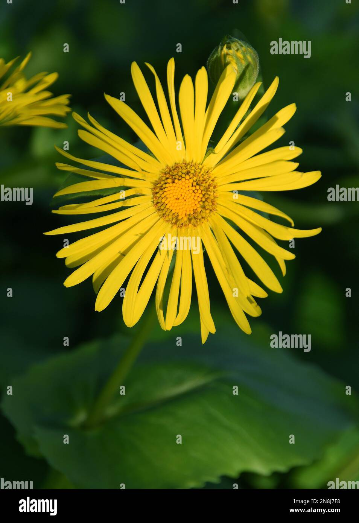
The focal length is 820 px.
### I'd like to know the distance between the yellow daisy flower seen at (183, 201) and the flower stem seen at (120, 370). I need it in centimetres. Number only.
4.5

### gripper aperture needed for the florets in flower center seen at (184, 194) (centimetres)? Number only.
1.5

### Do you know how wide the green flower bud seen at (237, 61) is (centimetres)? Number only.
1.2

